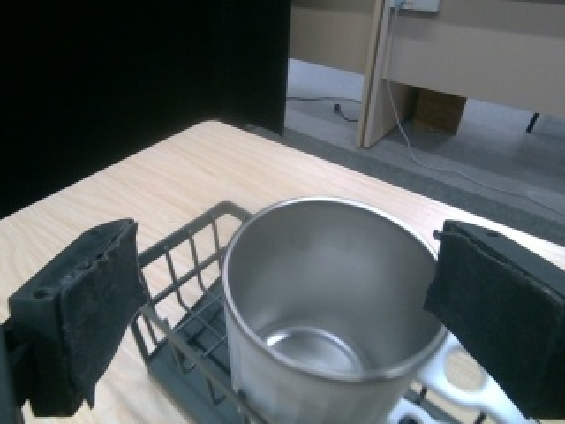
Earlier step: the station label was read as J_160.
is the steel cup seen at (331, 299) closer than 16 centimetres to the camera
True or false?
False

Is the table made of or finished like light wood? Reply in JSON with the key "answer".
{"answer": "yes"}

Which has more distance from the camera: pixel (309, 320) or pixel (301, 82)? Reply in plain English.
Of pixel (301, 82) and pixel (309, 320), the more remote from the camera is pixel (301, 82).

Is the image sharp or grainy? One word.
Grainy

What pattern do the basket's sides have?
An open wire grid

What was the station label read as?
The station label was read as J_160.

